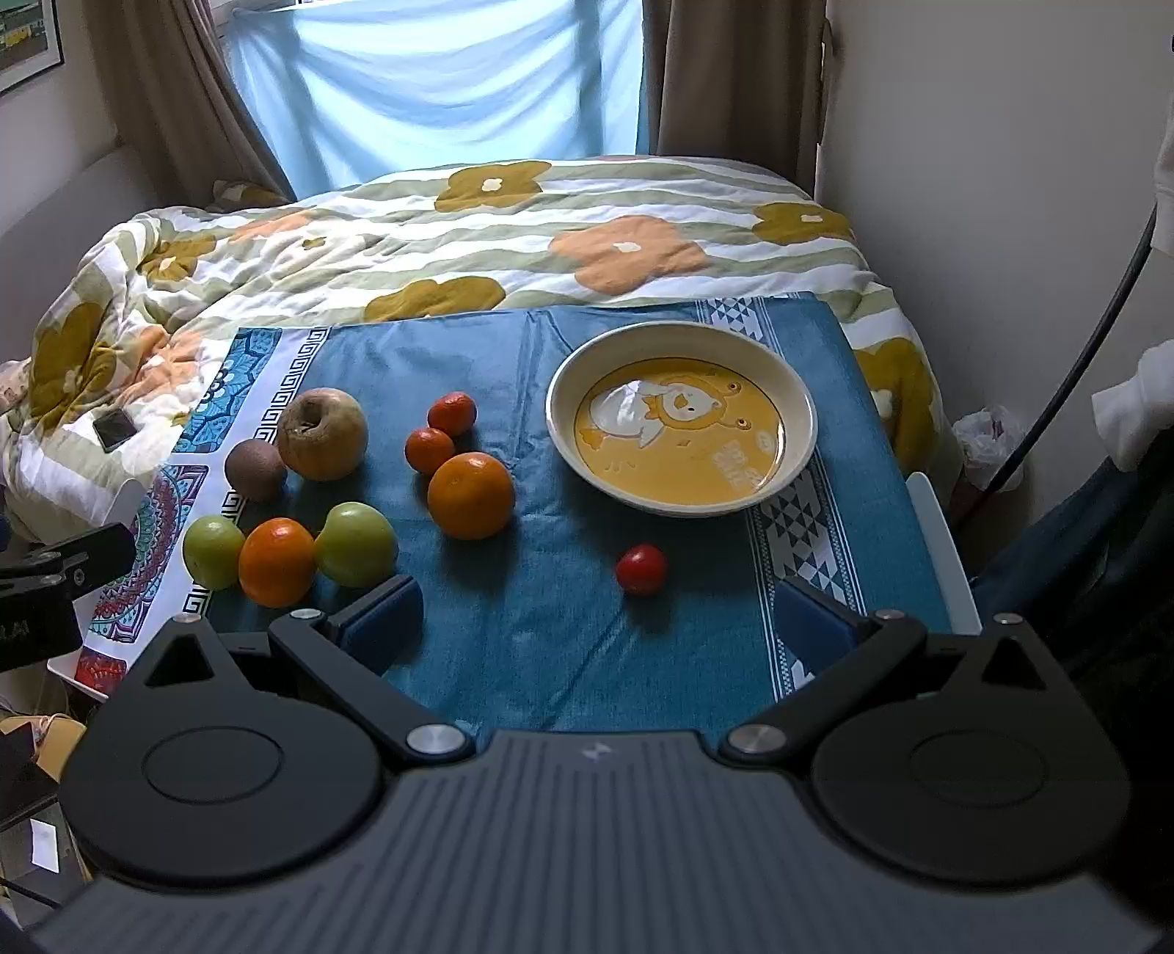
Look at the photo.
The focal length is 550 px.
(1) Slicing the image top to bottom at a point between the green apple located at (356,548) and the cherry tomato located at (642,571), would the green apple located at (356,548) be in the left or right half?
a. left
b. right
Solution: a. left
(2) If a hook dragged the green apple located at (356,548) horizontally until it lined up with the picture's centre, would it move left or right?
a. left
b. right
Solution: b. right
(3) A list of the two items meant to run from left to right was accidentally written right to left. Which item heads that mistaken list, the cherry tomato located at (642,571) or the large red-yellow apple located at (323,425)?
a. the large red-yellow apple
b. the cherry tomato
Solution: b. the cherry tomato
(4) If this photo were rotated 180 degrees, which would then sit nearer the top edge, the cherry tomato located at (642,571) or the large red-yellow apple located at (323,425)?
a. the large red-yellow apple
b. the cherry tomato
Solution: b. the cherry tomato
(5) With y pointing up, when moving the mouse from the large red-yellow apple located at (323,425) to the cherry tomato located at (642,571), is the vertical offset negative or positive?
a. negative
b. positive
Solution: a. negative
